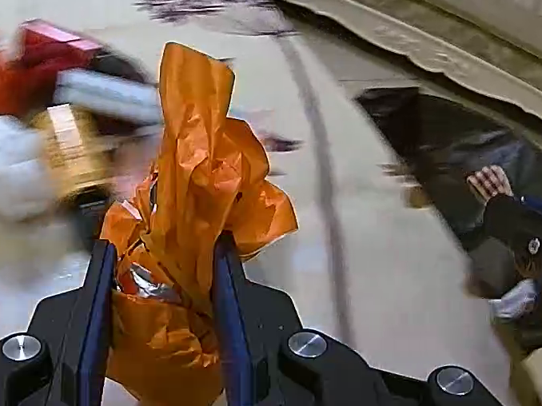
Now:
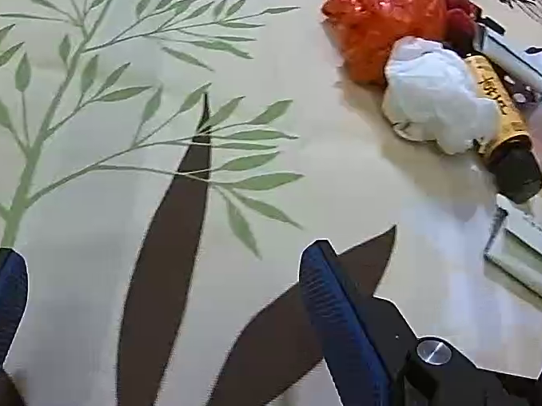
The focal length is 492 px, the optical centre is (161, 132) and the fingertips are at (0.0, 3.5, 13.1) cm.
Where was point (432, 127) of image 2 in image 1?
out of view
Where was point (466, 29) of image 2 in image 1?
[50, 82]
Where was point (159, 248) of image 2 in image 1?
out of view
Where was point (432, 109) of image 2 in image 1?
out of view
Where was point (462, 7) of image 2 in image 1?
[59, 57]
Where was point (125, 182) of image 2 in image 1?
out of view
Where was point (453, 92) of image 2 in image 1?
out of view
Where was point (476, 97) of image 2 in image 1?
[12, 164]
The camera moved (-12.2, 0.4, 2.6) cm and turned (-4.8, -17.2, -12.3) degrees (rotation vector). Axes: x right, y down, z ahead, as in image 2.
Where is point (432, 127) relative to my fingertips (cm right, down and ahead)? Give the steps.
In image 1: out of view, so can't triangulate
Depth ≈ 17.1 cm
Right of the camera ≈ 10.6 cm
Down from the camera ≈ -0.2 cm
Offset = (right, down, depth) − fingertips = (10.6, -0.2, 17.1) − (0.0, 3.5, 13.1) = (10.6, -3.7, 4.0) cm
Between the fingers? no
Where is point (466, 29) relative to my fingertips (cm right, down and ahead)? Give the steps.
In image 1: (50, 82)
Lens distortion: too large to triangulate
Depth ≈ 20.8 cm
Right of the camera ≈ 15.2 cm
Down from the camera ≈ -5.1 cm
Offset = (right, down, depth) − fingertips = (15.2, -5.1, 20.8) − (0.0, 3.5, 13.1) = (15.2, -8.6, 7.7) cm
Between the fingers? no
